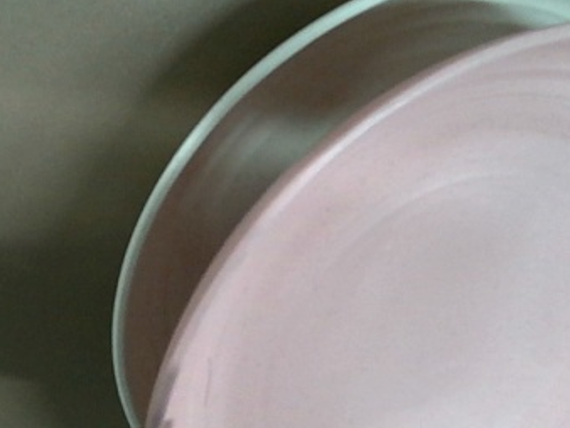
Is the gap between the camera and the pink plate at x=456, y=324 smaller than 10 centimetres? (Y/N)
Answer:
N.
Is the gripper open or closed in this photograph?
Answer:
This cannot be determined, as no part of the gripper is visible.
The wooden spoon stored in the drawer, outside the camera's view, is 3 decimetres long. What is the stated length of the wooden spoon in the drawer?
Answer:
3 decimetres
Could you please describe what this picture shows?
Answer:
The picture shows a close view of a round pink dish overlapping a round pale green dish against a dull greyish-brown surface.
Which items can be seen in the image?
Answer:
Pink dish, pale green dish, greyish-brown surface
